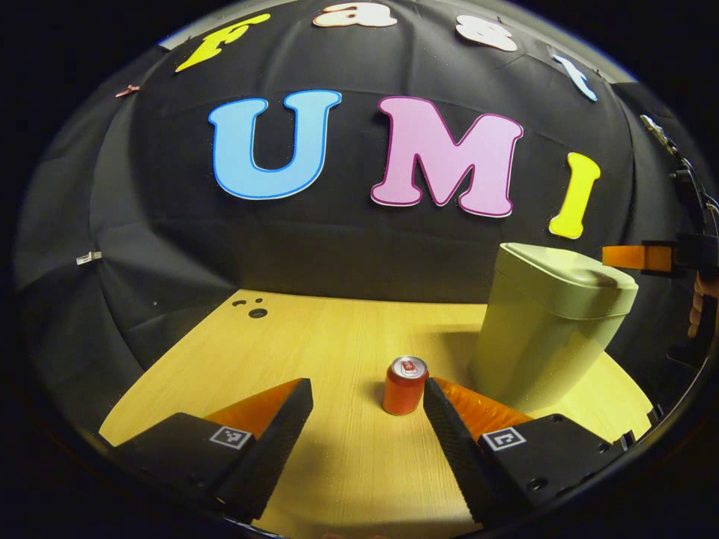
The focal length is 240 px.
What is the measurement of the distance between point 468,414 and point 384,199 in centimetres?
50.8

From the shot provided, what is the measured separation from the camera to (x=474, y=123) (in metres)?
0.409

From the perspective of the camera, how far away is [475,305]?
684 mm

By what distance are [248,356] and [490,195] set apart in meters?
0.676

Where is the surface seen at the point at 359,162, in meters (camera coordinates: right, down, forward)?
(-0.002, -0.275, 0.491)

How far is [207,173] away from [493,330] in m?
0.746

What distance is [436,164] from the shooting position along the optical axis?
47.2cm

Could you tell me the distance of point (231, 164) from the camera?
0.479 m

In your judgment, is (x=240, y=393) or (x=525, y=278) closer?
(x=525, y=278)

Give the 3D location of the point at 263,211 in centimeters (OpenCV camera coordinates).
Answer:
(-24.1, -16.6, 55.2)

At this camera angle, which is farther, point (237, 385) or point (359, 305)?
point (359, 305)

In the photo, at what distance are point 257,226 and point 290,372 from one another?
0.411 m

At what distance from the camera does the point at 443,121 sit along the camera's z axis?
421mm

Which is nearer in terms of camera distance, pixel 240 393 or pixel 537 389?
pixel 537 389

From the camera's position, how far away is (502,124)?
39.4 centimetres

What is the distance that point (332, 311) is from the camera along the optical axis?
63.4cm

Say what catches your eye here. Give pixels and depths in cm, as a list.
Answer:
- red pop can (405, 385): 28.2 cm
- wooden table (304, 344): 48.7 cm
- pale green bin (544, 337): 19.9 cm

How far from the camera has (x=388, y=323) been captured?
0.587 m
